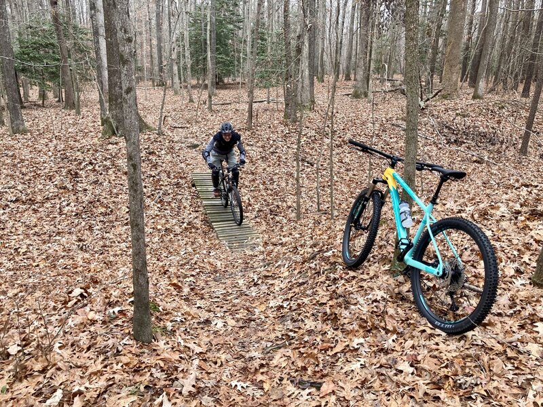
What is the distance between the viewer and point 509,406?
8.91ft

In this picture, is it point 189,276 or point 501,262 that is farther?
point 189,276

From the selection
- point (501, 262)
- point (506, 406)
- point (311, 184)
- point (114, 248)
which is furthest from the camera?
point (311, 184)

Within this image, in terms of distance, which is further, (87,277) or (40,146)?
(40,146)

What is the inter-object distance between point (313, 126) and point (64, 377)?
46.3 feet

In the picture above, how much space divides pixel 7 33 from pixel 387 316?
16.0 meters

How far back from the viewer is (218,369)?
13.3 feet

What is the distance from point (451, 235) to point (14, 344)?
16.2ft

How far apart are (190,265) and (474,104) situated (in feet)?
52.5

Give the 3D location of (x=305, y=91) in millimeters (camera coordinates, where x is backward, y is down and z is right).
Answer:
(-16719, -5326, 1593)

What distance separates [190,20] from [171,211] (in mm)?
29964

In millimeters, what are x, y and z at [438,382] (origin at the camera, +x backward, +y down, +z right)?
(-3111, 1578, 1470)

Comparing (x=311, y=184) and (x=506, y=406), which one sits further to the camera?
(x=311, y=184)

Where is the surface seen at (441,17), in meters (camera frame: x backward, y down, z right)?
(-21.59, -11.37, 10.41)

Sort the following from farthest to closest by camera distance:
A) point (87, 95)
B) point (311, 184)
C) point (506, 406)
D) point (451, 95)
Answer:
point (87, 95) > point (451, 95) > point (311, 184) > point (506, 406)

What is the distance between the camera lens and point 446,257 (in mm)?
3770

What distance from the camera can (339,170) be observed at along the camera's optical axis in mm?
12938

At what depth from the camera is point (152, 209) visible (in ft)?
31.6

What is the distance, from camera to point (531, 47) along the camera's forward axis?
65.7 ft

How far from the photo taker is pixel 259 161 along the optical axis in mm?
12961

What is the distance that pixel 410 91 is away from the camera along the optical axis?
4.39 meters

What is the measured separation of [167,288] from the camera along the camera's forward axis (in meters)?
6.01

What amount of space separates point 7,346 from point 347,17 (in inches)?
1901
